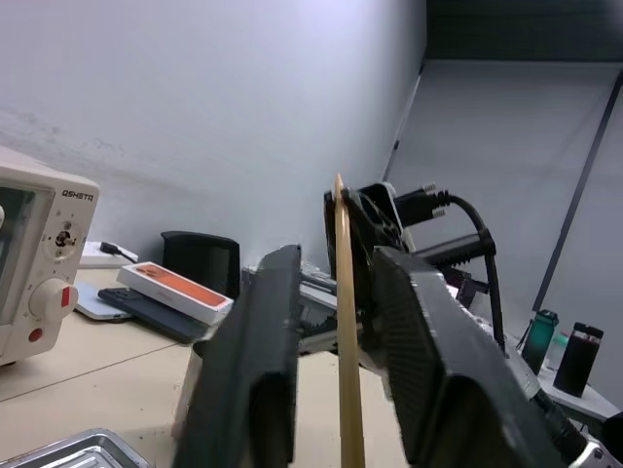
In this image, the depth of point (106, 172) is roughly 82.2 cm.
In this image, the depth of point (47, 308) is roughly 34.6 cm.
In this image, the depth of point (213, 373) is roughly 6.1 cm.
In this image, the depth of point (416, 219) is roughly 23.3 cm.
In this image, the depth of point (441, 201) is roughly 23.3 cm.
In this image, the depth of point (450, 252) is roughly 19.9 cm.
